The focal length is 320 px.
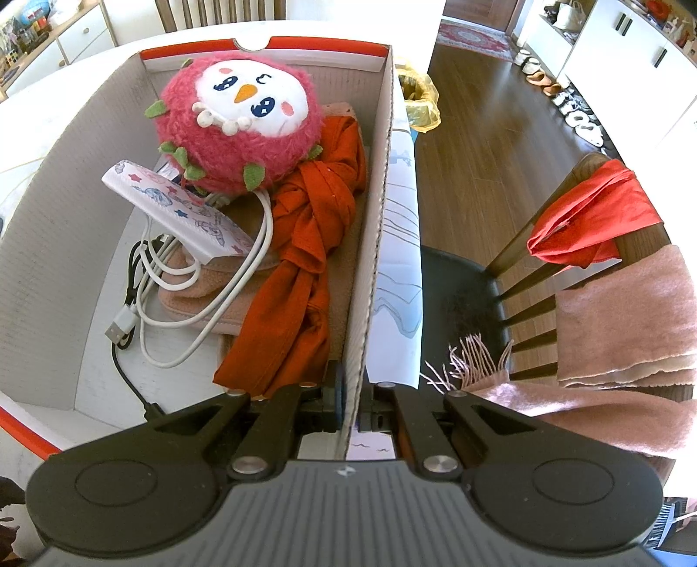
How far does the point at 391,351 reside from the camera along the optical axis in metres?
0.201

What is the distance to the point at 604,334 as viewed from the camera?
28.8 centimetres

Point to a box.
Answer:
[372,218]

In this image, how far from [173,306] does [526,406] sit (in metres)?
0.432

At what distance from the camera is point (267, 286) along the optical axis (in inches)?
6.24

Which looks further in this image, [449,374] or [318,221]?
[449,374]

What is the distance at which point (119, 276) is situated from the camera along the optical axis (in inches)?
8.21

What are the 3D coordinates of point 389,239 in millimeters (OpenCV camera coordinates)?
(31, -37, 228)

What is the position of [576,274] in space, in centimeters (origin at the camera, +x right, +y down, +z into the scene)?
(35.4, -2.5, 40.9)

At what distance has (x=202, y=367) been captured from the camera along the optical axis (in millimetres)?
191

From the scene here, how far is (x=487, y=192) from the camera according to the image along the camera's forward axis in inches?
46.63

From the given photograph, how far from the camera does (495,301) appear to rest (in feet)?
1.831

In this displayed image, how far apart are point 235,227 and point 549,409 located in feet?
1.323

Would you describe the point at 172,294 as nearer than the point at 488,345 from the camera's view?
Yes

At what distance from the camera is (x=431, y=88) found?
96.1 cm

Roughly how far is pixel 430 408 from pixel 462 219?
115.9 centimetres

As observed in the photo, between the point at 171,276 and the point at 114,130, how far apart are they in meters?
0.134

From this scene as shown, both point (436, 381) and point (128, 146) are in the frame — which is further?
point (436, 381)
